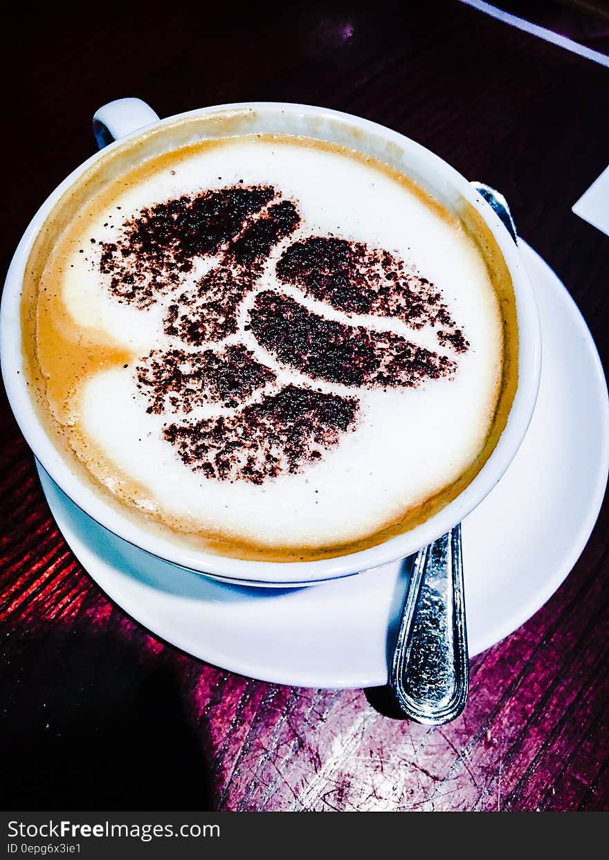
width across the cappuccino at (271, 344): 92 millimetres
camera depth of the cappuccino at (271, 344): 171 millimetres
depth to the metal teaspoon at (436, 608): 166 millimetres
